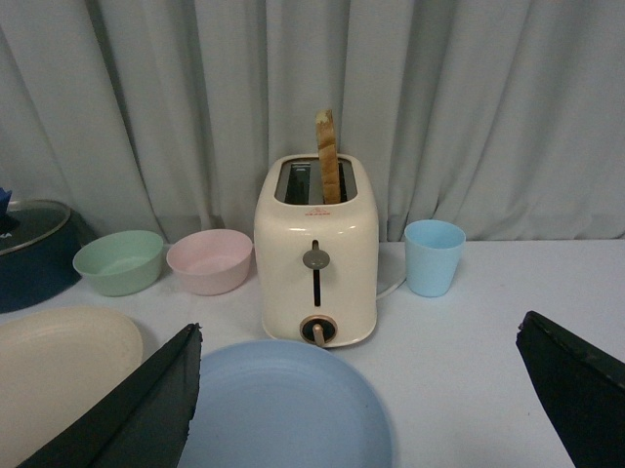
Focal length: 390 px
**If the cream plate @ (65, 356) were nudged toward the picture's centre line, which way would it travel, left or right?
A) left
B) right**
B)

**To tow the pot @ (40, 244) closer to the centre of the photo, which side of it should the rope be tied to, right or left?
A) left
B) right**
B)

